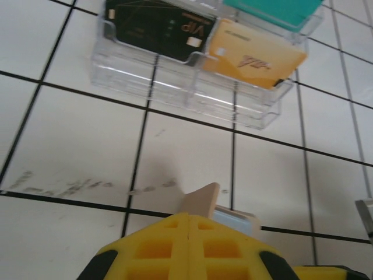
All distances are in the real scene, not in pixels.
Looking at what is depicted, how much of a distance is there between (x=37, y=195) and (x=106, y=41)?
6.57 inches

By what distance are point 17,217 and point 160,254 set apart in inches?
6.10

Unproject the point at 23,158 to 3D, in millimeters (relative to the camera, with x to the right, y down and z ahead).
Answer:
(-131, 14, 185)

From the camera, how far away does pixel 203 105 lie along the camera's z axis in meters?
0.259

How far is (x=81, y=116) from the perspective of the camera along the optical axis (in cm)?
21.1

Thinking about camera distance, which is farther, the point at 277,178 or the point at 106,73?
the point at 277,178

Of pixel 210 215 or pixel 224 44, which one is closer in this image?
pixel 210 215

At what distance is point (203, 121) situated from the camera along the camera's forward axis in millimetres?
252

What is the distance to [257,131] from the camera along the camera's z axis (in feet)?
0.889

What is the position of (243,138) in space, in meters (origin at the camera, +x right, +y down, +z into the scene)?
(0.066, -0.003, 0.261)

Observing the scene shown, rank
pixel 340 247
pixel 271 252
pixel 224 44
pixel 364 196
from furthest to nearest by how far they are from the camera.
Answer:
1. pixel 364 196
2. pixel 340 247
3. pixel 224 44
4. pixel 271 252

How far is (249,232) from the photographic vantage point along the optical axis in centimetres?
20.5

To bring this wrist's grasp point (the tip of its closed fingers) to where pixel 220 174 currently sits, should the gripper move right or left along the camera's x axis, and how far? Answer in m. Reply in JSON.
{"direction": "right", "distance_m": 0.034}

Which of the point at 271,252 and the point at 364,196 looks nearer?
the point at 271,252

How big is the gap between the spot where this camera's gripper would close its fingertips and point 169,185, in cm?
12.4

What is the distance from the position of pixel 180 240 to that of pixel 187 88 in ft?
0.690

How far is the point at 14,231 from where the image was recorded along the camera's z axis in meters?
0.167

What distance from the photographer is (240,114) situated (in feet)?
0.889

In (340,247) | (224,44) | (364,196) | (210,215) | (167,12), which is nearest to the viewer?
(210,215)

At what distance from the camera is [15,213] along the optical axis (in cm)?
17.1

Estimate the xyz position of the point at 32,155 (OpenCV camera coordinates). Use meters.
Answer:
(-0.126, 0.012, 0.188)

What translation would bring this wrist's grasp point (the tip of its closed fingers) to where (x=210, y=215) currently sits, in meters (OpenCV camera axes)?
(0.015, 0.015, 0.060)

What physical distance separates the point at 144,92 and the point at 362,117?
32.8 cm

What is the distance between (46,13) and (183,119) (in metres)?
0.178

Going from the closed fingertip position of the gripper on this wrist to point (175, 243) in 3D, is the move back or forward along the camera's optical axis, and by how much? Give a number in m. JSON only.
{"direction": "back", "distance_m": 0.025}

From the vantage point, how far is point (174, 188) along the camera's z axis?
8.52 inches

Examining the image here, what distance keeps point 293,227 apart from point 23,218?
250 millimetres
